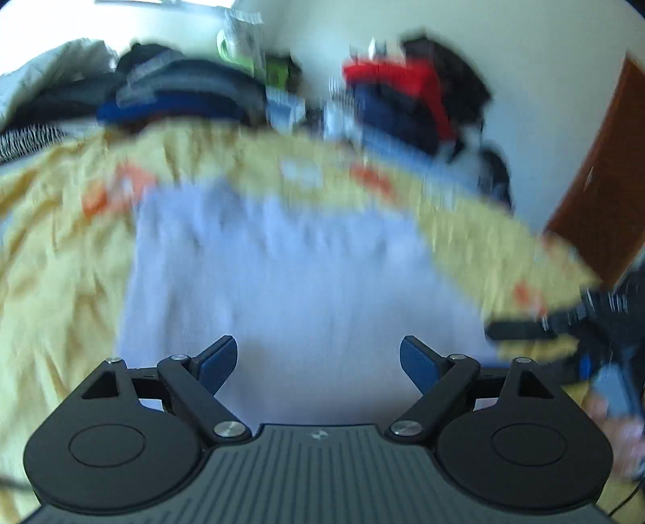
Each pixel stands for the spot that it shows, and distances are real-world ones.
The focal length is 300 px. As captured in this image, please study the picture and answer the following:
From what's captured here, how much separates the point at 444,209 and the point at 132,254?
0.519 m

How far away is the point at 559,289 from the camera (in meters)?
0.480

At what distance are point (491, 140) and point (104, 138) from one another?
7.111ft

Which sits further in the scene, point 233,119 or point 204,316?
point 233,119

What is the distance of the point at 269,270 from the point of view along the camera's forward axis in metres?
0.240

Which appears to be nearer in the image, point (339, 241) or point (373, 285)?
point (373, 285)

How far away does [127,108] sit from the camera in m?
0.385

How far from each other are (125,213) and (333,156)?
0.398 metres

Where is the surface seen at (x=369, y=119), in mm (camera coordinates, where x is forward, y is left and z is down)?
(1311, -241, -708)

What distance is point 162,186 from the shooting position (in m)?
0.262

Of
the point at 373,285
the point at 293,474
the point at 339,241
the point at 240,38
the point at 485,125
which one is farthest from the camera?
the point at 485,125

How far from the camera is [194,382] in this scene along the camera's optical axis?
77 millimetres

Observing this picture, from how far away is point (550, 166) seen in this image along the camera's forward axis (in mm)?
1572

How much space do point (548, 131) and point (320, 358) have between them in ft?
7.439

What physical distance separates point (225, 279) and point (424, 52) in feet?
5.703

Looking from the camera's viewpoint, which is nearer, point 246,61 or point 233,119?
point 233,119

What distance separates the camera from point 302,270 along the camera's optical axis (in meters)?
0.255

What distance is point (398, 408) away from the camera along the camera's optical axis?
180 mm

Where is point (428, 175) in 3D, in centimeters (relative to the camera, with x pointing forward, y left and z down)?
(68.3, -26.8, -22.8)

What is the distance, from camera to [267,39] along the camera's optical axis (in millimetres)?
1976

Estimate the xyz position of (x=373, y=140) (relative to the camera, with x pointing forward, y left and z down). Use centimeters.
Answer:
(75.0, -14.5, -34.1)

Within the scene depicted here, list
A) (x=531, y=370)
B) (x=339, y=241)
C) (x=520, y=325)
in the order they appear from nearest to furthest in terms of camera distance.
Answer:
(x=531, y=370) → (x=520, y=325) → (x=339, y=241)

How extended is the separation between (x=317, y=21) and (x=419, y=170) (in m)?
2.112
